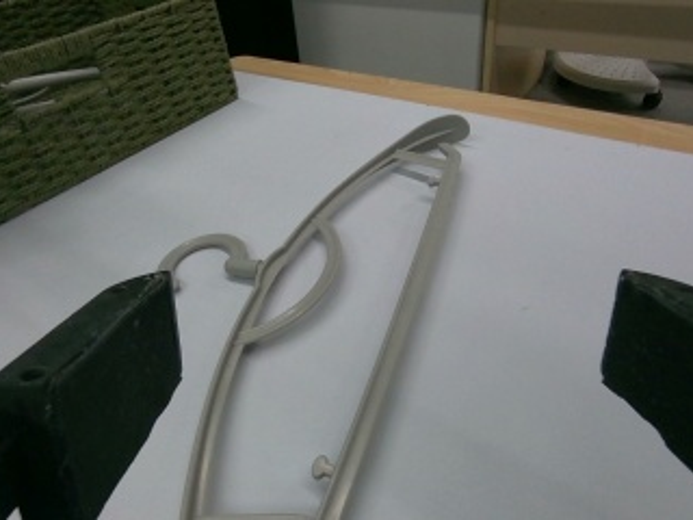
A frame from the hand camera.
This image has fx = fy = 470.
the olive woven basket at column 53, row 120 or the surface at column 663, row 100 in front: olive woven basket at column 53, row 120
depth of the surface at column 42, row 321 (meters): 0.302
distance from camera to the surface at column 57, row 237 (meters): 0.372
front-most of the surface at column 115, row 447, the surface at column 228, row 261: surface at column 115, row 447
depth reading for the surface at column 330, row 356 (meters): 0.257
